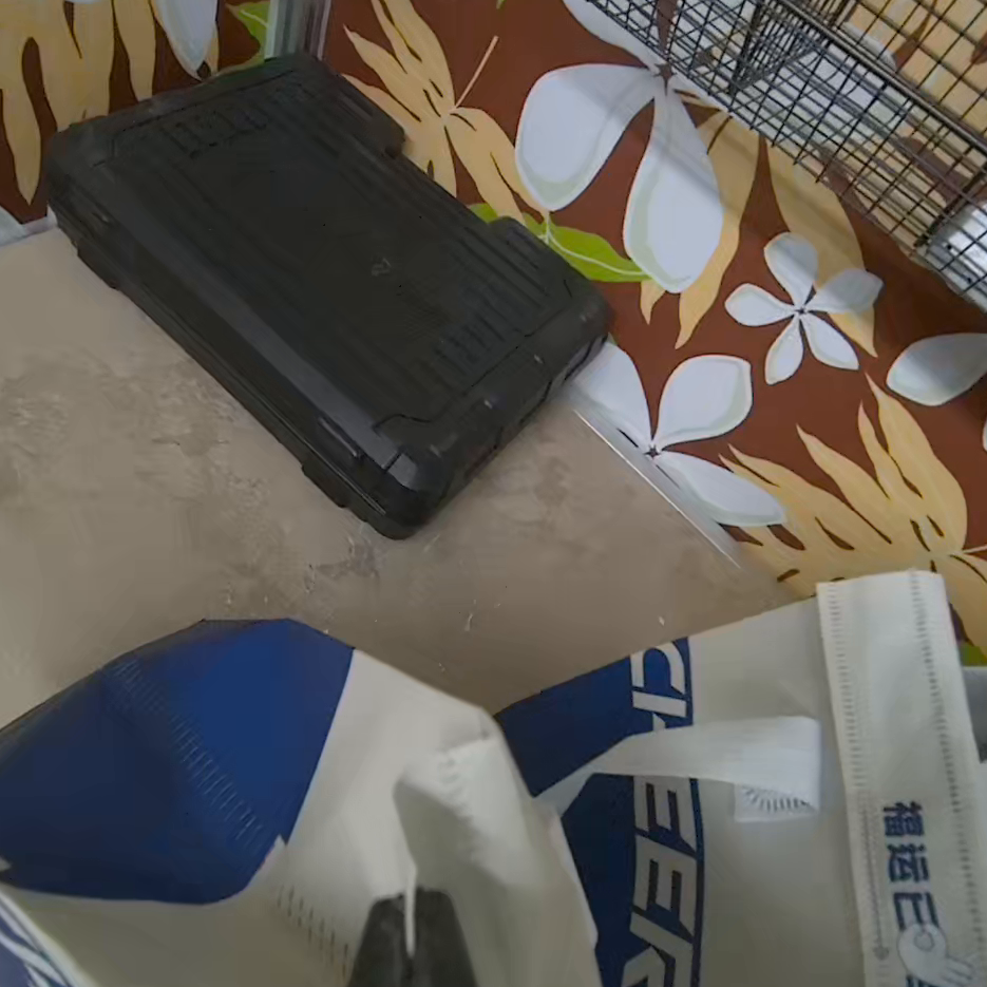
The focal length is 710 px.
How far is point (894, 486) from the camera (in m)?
0.510
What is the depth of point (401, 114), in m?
0.639
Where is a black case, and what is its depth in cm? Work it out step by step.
Pixel: (387, 322)
Edge pixels: (153, 97), (509, 437)
Span in pixels = √((509 − 153)² + (437 − 97)²) = 492 px
Actual span ≈ 36.0 cm
Depth = focal length × actual span ÷ span in pixels = 710 × 36.0 ÷ 492 = 52.0 cm
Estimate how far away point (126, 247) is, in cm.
48.3
